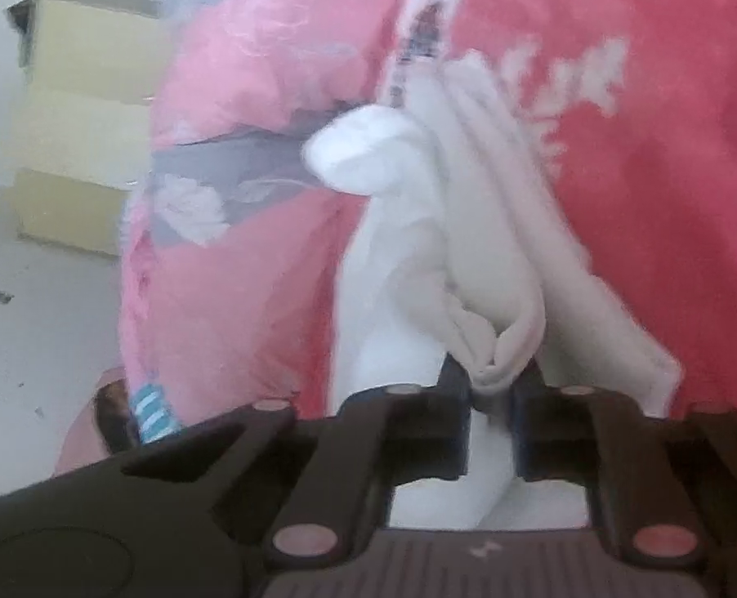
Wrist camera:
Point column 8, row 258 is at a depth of 241.9 cm.
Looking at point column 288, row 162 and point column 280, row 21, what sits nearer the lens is point column 280, row 21.
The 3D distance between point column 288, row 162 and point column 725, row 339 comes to 65.6 cm.
